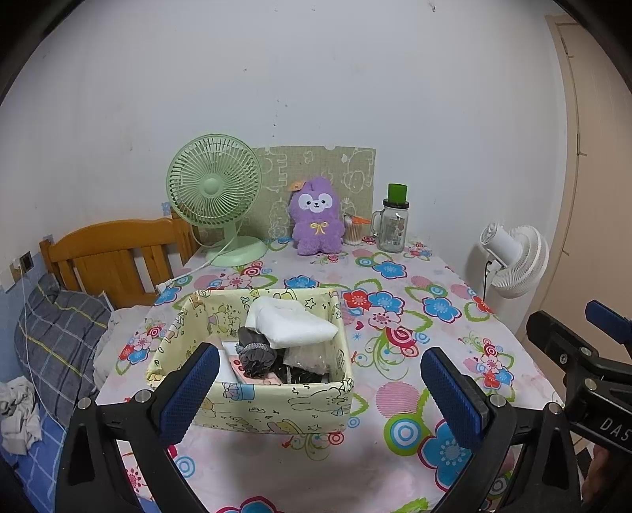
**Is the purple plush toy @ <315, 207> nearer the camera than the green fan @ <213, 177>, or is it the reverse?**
the green fan

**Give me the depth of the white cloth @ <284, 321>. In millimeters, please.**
236 mm

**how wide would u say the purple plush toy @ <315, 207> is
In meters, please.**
0.123 m

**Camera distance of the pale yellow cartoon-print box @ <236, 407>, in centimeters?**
19.0 cm

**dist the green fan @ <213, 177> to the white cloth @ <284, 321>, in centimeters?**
37.2 cm

